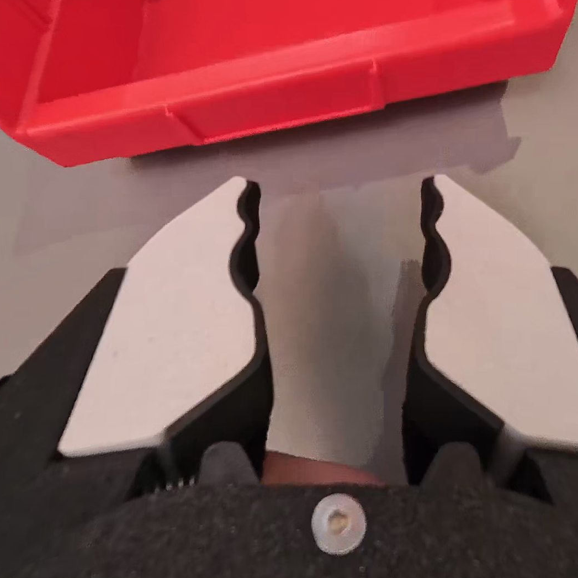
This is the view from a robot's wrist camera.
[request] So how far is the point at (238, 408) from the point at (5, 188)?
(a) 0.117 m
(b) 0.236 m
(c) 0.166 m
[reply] b
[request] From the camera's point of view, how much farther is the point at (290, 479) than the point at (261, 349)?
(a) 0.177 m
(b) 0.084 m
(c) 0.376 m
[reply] b
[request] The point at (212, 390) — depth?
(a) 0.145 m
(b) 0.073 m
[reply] b
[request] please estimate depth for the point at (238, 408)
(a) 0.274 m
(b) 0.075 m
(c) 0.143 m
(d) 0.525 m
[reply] b
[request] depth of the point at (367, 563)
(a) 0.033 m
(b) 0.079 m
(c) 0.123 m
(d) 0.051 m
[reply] d
